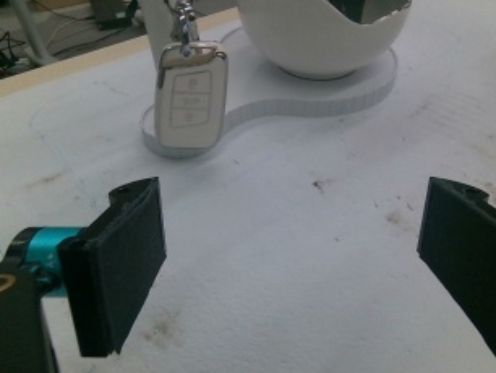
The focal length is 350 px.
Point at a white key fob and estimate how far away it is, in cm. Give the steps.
Location: (193, 77)
Endpoints: (187, 146), (193, 42)
Size in pixels = sqrt((193 - 187)**2 + (146 - 42)**2) = 104 px
Real size ~ 6.3 cm
Depth = focal length * real size / size in pixels = 350 * 6.3 / 104 = 21.2 cm
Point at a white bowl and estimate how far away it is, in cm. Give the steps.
Location: (320, 44)
Endpoints: (250, 39), (394, 39)
Size in pixels = 394 - 250 = 144 px
Real size ~ 10.8 cm
Depth = focal length * real size / size in pixels = 350 * 10.8 / 144 = 26.3 cm
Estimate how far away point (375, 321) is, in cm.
16.6
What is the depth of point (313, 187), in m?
0.226
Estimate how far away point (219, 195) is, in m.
0.220
